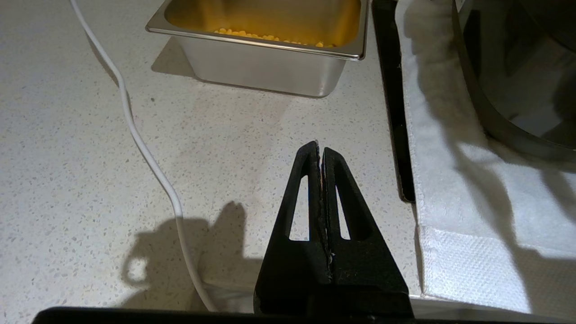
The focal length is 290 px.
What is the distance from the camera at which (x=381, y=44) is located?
47.8cm

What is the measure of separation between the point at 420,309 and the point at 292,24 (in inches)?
16.25

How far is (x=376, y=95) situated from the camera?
41.5 centimetres

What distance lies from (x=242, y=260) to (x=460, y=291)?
20.9 cm

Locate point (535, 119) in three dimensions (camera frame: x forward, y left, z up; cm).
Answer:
(30.2, -25.7, 4.9)

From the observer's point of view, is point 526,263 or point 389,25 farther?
point 389,25

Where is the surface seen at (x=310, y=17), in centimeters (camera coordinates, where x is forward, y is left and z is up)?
(43.7, -3.3, 22.2)

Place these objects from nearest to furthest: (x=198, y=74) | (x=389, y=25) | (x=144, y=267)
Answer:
(x=144, y=267), (x=198, y=74), (x=389, y=25)

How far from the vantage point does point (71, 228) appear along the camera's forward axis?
0.980ft

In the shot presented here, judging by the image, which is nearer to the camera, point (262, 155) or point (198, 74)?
point (262, 155)

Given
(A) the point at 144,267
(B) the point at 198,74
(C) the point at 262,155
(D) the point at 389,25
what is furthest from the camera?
(D) the point at 389,25

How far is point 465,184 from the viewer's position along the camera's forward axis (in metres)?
0.336

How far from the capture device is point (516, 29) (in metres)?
0.291

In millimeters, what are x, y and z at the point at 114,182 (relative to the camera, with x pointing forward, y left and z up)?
(328, 197, -19)

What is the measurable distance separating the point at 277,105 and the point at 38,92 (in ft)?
1.088

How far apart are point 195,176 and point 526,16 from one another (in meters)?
0.370

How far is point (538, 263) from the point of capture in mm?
289

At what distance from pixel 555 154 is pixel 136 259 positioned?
17.95 inches

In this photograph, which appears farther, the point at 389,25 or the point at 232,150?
the point at 389,25

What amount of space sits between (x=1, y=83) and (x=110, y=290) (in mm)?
362

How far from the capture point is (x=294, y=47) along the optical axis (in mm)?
331

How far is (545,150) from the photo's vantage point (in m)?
0.320

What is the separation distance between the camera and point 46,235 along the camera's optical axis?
295 mm
